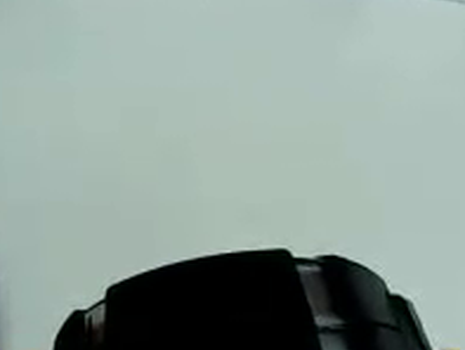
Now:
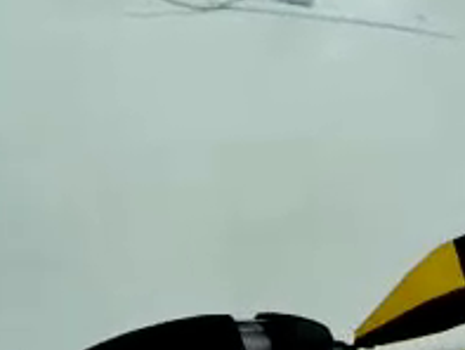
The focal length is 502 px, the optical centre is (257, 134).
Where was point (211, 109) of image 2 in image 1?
[265, 70]
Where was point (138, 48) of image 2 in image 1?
[191, 10]
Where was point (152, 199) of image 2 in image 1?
[201, 155]
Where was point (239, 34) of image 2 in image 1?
out of view
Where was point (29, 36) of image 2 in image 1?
out of view
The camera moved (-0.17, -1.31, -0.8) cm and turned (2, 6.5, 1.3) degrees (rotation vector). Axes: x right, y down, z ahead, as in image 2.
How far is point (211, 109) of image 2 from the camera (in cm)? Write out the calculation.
In image 1: (265, 70)
Lens distortion: small
Corrected for the turn = (265, 70) rotated by (-2, -6.5, -1.3) degrees = (207, 88)
Parallax in y = 88 - 109 = -21 px
Pixels from centre = 88 - 134 = -46 px
Depth = (focal length * move down - pixels from centre * move ahead) / parallax = (502 * (-1.31) - (-46) * (-0.8)) / (-21) = (-657.62 - 36.8) / (-21) = -694.42 / (-21) = 33.1 cm
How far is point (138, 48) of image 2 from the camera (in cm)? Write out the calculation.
In image 1: (191, 10)
Lens distortion: small
Corrected for the turn = (191, 10) rotated by (-2, -6.5, -1.3) degrees = (130, 28)
Parallax in y = 28 - 48 = -20 px
Pixels from centre = 28 - 134 = -106 px
Depth = (focal length * move down - pixels from centre * move ahead) / parallax = (502 * (-1.31) - (-106) * (-0.8)) / (-20) = (-657.62 - 84.8) / (-20) = -742.42 / (-20) = 37.1 cm
